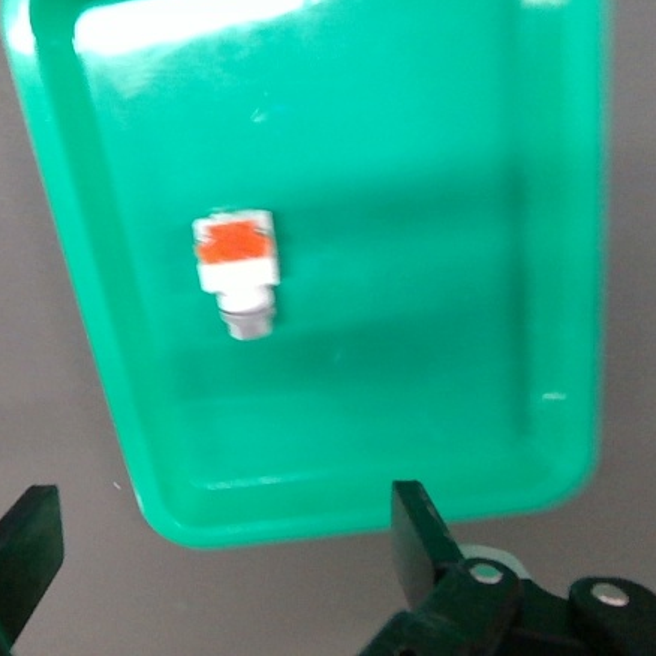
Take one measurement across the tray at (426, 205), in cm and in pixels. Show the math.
Real size ≈ 26.4 cm
Opposite edges: (60, 242), (602, 242)
Size in pixels = 602 - 60 = 542 px
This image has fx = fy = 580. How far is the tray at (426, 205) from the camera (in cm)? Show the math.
Distance = focal length × real size / size in pixels = 580 × 26.4 / 542 = 28.3 cm
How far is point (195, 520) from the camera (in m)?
0.355
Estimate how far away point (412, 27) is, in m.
0.276
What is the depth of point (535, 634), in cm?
9.9
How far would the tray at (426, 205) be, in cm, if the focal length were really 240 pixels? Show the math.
Distance = focal length × real size / size in pixels = 240 × 26.4 / 542 = 11.7 cm
